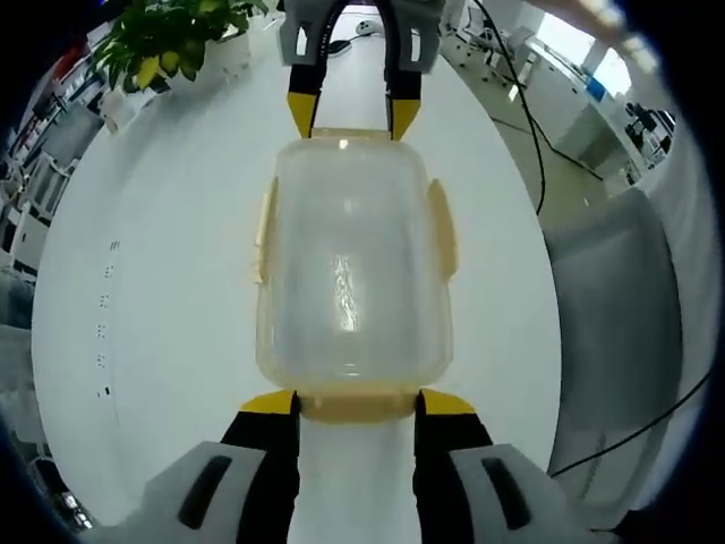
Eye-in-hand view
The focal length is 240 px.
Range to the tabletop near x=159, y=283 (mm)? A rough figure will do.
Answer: 202 millimetres
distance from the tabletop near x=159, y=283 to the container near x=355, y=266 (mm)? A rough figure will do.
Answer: 226 millimetres
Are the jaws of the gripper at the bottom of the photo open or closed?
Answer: They are open.
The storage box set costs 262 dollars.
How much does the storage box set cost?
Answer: The storage box set costs 262 dollars.
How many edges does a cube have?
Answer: A cube has 12 edges.
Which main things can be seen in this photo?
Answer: There is a translucent container with tan clips, a white table, a leafy plant, a gray bin, black cables and grippers with yellow tips.
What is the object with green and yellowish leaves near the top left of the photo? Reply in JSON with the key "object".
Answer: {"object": "potted plant"}
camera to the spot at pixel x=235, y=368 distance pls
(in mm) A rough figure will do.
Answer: 186 millimetres
